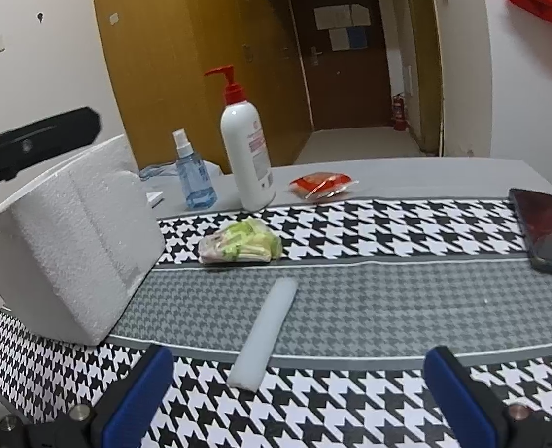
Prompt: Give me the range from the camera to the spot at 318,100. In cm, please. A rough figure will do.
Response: 366 centimetres

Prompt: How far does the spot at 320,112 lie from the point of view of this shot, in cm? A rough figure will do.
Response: 374 centimetres

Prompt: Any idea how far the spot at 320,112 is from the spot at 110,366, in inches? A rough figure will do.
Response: 154 inches

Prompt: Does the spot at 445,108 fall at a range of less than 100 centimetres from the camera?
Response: no

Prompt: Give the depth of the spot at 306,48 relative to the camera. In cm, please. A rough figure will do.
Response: 332 centimetres

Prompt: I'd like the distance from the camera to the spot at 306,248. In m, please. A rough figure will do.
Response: 0.31 metres

